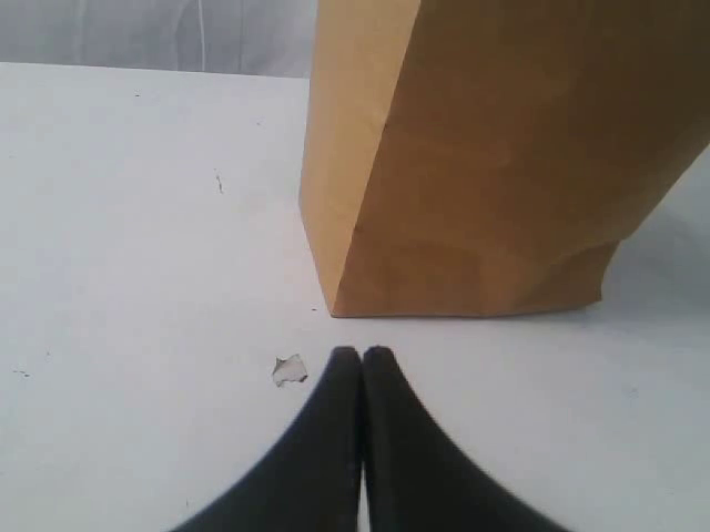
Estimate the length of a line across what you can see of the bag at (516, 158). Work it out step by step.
True size ≈ 23.5 cm
Opposite edges: (304, 158), (697, 158)
Size in pixels = 697 − 304 = 393 px
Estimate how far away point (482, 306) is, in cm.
36.6
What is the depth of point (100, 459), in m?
0.248
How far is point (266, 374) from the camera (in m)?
0.305
